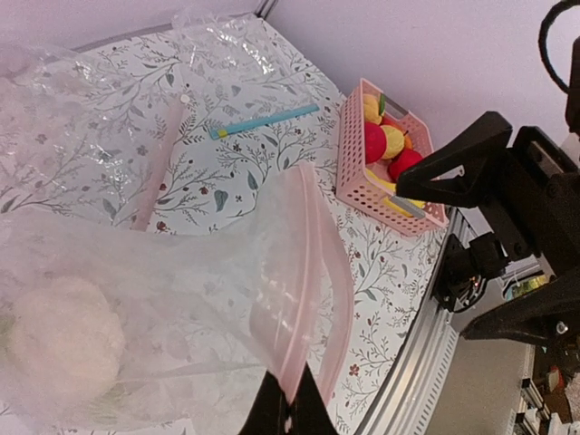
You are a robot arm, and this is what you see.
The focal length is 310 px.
Camera distance of the point at (492, 193)?
[1] 258 mm [2] 171 mm [3] 114 mm
Answer: 2
At what distance from the camera does the point at (235, 181) appear?
[1] 789 mm [2] 426 mm
Answer: 2
distance camera the point at (539, 232)
[1] 274 mm [2] 138 mm [3] 69 mm
Answer: 2
More than 640 mm between the camera and the point at (401, 400)?
[1] No [2] Yes
Answer: 1
What's the z-distance of the point at (534, 214) from the camera?
[1] 1480 mm [2] 310 mm [3] 142 mm [4] 677 mm
Answer: 3
how far away is the point at (426, 294) from the camera in this shot
[1] 770 mm [2] 526 mm
Answer: 2
